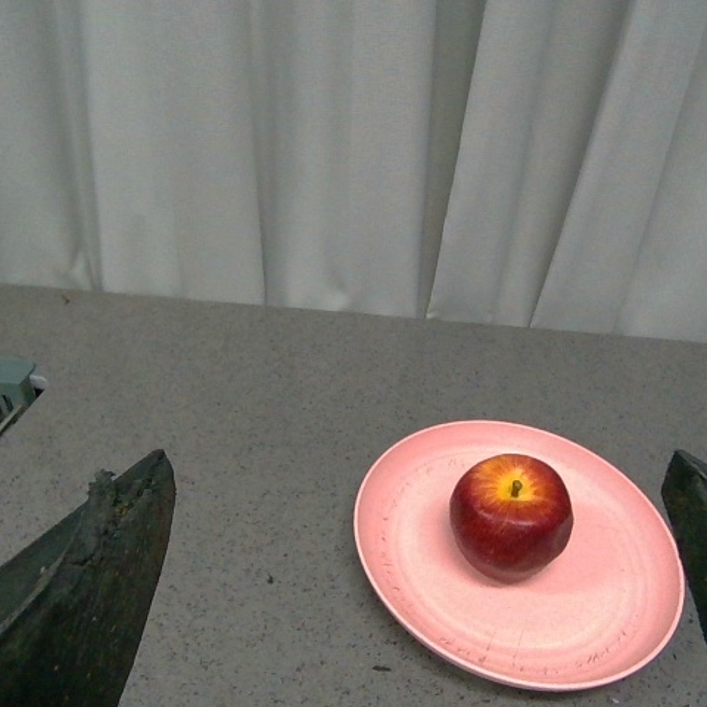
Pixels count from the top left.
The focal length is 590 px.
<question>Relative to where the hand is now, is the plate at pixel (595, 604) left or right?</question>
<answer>Easy: right.</answer>
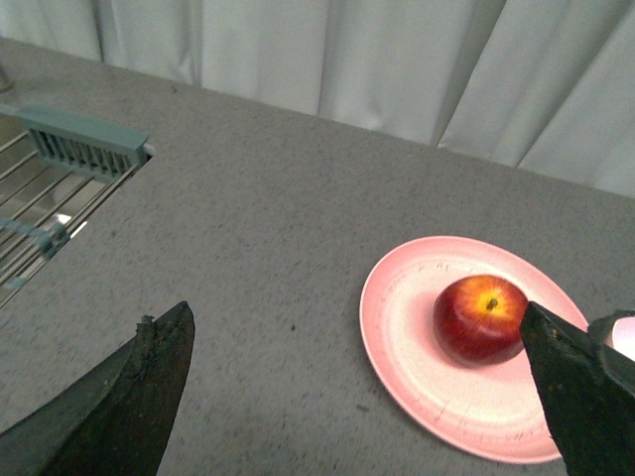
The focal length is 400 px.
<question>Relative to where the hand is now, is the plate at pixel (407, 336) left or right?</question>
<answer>Easy: right.</answer>
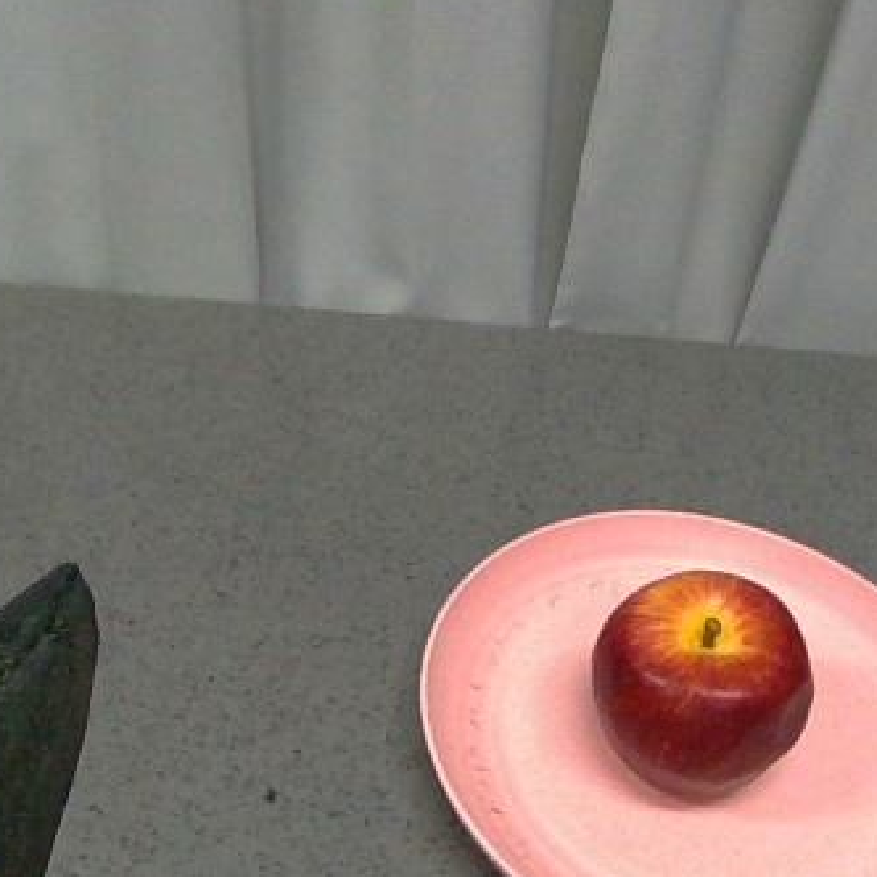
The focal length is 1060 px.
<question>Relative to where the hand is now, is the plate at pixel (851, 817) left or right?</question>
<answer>Easy: right.</answer>
